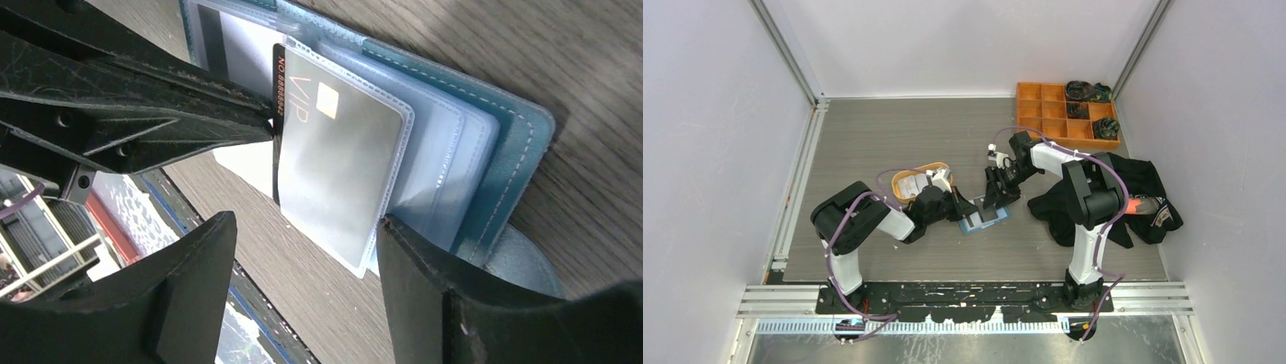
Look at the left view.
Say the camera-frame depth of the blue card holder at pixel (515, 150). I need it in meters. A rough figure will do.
0.10 meters

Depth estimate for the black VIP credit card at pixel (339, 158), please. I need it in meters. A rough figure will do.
0.14 meters

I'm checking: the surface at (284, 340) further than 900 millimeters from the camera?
no

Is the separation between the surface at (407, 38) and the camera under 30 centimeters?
yes

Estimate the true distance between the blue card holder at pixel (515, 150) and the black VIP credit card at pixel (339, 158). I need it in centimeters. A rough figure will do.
6 centimeters

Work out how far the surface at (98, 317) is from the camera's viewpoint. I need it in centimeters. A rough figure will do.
5 centimeters

